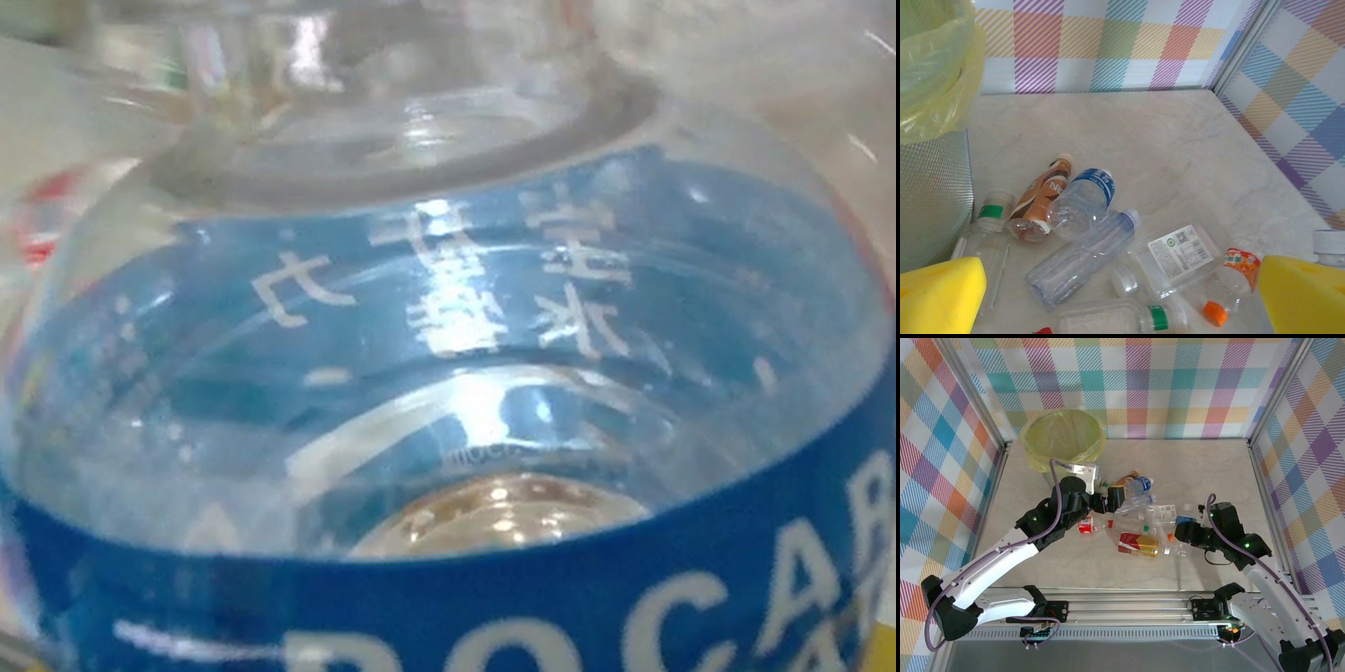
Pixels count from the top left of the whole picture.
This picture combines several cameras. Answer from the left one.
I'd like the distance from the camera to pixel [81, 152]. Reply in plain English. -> Around 19.2 in.
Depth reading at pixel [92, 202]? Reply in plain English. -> Somewhere near 14.5 in.
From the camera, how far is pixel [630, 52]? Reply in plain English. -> Roughly 8.2 in from the viewpoint.
